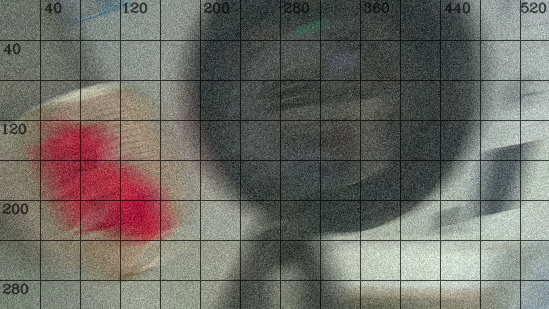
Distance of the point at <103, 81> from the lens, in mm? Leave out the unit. 454
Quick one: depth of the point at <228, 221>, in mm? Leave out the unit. 547
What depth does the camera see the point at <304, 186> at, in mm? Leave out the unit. 496
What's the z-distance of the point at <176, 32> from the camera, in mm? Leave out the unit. 411
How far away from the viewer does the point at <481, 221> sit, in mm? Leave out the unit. 444
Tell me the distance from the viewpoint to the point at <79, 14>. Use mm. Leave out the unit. 419
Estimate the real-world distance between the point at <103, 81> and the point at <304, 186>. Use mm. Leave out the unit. 410
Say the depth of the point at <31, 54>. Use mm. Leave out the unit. 433
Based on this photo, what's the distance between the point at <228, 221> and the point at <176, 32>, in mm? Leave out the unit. 370
